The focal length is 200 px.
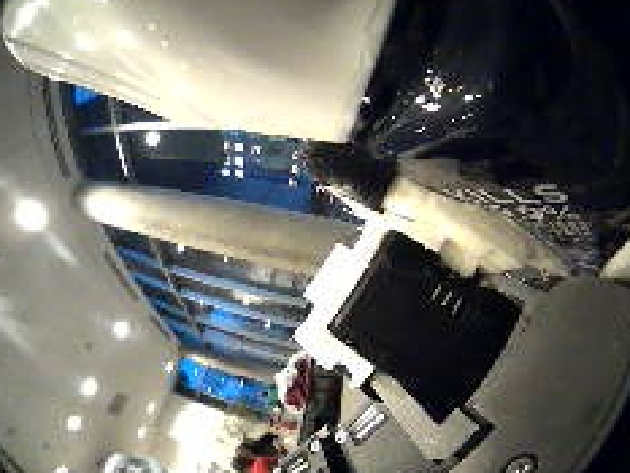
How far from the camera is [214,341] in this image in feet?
16.14

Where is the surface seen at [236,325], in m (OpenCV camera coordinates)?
(-1.886, 2.208, 4.541)

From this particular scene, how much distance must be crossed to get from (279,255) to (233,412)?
5872 mm

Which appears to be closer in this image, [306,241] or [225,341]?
[306,241]

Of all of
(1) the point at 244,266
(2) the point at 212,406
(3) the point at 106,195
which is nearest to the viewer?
(3) the point at 106,195

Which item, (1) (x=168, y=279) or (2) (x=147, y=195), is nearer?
(2) (x=147, y=195)

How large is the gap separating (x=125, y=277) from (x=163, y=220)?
2544 mm

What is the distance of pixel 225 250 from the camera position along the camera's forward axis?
186.8 cm

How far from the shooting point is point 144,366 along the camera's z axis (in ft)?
11.29

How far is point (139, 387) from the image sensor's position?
10.092 ft

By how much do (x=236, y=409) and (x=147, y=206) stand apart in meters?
6.07

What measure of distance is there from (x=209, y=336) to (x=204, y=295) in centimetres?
204.4

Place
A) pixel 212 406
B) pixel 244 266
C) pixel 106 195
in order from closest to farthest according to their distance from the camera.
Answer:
pixel 106 195 < pixel 244 266 < pixel 212 406

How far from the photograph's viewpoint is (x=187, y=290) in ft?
12.27

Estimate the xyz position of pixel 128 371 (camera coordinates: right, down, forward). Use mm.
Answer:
(-4112, 3100, 2846)

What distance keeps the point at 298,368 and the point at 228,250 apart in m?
1.32

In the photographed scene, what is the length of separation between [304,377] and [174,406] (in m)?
6.03

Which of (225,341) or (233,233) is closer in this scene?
(233,233)

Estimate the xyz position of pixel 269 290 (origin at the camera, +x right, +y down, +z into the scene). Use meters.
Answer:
(-0.807, 0.971, 3.527)

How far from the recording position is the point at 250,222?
179.3cm

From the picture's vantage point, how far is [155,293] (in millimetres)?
3968

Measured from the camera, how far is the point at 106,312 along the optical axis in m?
2.55

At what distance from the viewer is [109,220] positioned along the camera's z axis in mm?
1772
